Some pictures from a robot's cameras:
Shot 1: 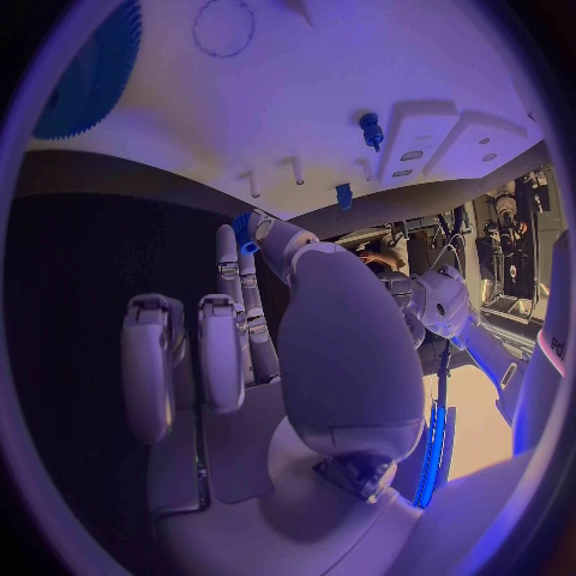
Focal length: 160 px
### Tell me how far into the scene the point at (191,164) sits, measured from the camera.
about 98 mm

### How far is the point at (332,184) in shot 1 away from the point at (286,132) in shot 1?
about 109 mm

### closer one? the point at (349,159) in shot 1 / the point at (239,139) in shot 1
the point at (239,139) in shot 1

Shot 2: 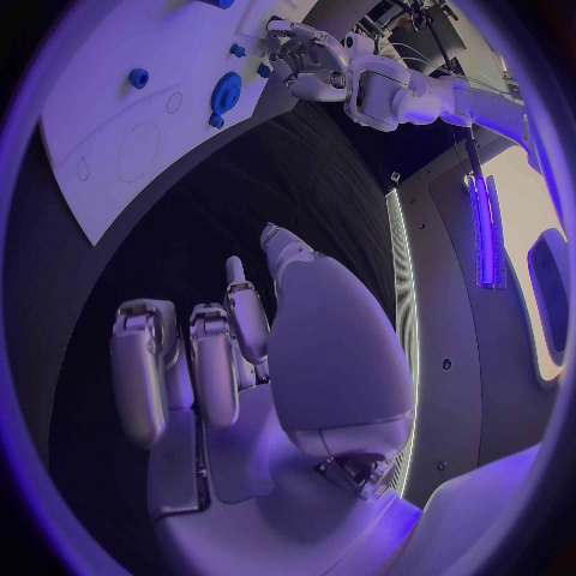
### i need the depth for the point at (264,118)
about 418 mm

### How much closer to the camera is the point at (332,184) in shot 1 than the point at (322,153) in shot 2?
1223 mm

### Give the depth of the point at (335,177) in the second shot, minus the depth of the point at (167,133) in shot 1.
1349 mm

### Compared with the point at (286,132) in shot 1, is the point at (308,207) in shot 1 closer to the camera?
no

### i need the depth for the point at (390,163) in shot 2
about 2325 mm

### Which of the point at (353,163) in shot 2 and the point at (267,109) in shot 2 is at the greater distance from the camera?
the point at (353,163) in shot 2

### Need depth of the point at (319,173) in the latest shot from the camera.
about 1234 mm

